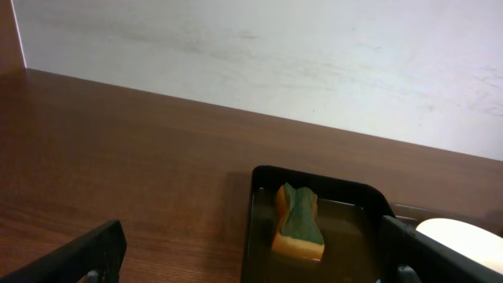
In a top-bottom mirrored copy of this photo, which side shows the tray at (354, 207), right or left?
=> Right.
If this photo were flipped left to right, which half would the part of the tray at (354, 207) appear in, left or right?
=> Left.
